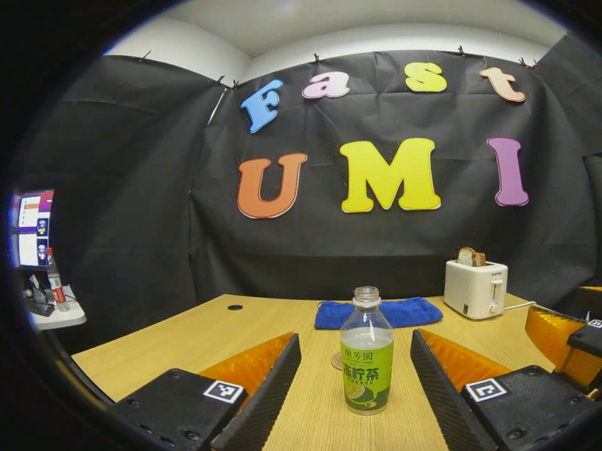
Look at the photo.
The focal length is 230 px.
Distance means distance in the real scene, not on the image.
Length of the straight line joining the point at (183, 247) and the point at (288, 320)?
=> About 59.8 centimeters, straight-line.
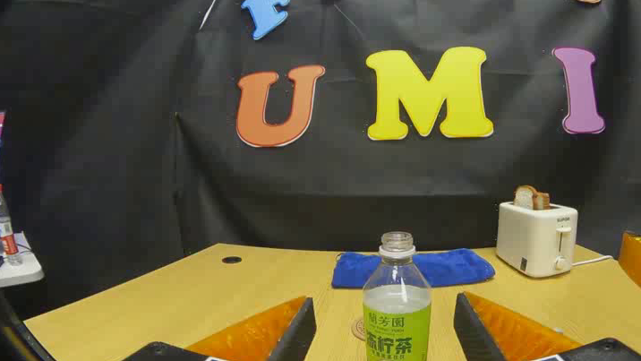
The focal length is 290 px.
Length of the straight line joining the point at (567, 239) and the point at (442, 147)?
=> About 39.1 centimeters, straight-line.
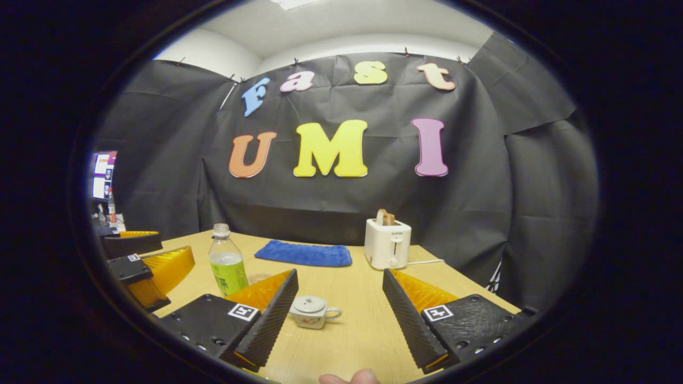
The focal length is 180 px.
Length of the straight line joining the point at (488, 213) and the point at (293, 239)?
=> About 94.9 centimeters, straight-line.
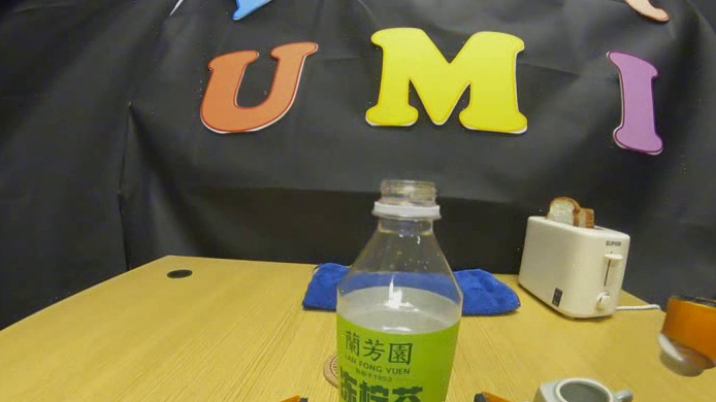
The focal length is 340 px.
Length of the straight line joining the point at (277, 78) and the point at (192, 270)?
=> About 50.4 centimeters, straight-line.
